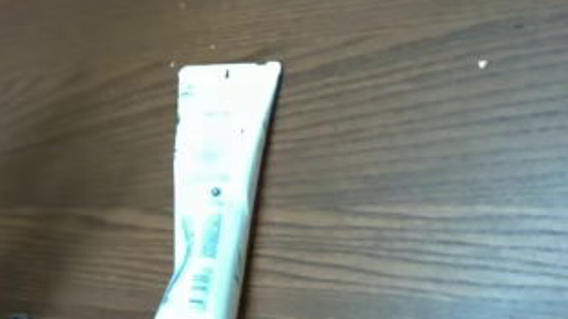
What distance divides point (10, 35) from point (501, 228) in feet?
1.587

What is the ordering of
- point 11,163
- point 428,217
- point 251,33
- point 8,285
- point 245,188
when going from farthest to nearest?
point 11,163 > point 8,285 > point 251,33 > point 245,188 > point 428,217

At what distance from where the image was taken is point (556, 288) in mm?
310

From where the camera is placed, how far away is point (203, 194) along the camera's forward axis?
388 mm

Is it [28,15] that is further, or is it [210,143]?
[28,15]

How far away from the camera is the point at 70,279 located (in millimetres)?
464

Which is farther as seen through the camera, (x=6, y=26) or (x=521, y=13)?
(x=6, y=26)

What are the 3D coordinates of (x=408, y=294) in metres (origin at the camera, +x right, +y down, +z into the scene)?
(0.073, 0.079, 0.346)

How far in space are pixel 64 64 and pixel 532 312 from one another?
0.426 metres

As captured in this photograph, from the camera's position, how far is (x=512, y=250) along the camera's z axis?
32.5cm

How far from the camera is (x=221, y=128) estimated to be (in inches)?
16.09

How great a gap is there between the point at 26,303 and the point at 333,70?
0.298 metres

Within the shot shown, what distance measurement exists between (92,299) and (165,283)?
0.065m

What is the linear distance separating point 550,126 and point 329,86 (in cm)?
14.7

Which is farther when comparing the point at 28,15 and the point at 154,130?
the point at 28,15

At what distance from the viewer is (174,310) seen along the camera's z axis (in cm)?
35.9

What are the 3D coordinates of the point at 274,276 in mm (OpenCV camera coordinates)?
(-5, 75, 388)

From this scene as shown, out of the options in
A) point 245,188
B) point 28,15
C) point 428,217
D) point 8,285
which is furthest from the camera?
point 28,15

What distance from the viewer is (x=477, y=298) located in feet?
1.075

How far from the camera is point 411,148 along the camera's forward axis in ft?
1.206

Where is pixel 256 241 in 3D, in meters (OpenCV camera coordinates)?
(-0.017, 0.054, 0.400)

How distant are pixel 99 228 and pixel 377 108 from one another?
23.2 cm

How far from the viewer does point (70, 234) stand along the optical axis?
1.563 ft
